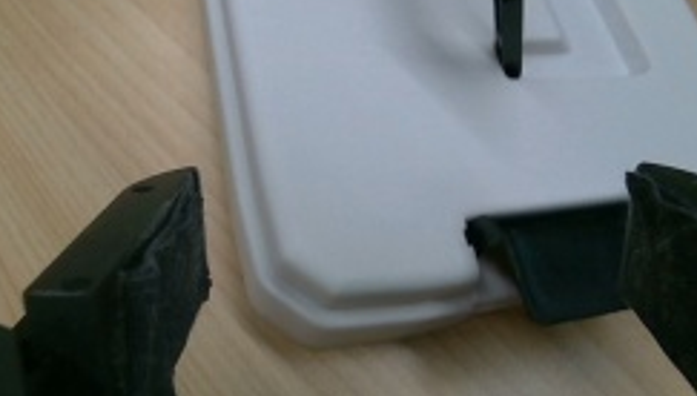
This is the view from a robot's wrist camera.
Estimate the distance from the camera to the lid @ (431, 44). about 19.3 cm
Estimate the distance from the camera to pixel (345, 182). about 16.4 cm
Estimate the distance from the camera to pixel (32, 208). about 17.3 cm
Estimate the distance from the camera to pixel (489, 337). about 18.4 cm
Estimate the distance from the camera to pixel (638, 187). about 9.3 cm
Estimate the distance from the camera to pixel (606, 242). about 16.2 cm
